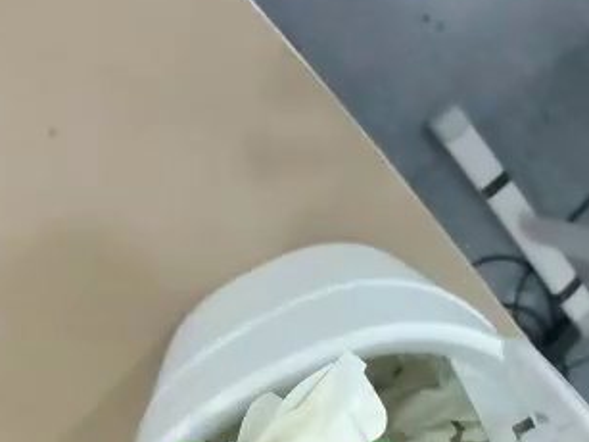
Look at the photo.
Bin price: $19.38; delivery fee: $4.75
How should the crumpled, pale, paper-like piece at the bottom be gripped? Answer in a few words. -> Gently, by a raised fold
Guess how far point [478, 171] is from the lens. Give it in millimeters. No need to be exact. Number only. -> 1174
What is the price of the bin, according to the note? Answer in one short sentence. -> The bin's price is $19.38.
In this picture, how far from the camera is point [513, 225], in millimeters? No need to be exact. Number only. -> 1191
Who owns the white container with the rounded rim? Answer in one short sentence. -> I can't tell from the photo who owns it.
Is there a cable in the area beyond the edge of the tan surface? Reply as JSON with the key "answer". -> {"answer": "yes"}
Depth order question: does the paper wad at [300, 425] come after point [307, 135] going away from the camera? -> no
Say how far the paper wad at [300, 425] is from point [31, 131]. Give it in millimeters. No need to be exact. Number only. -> 205
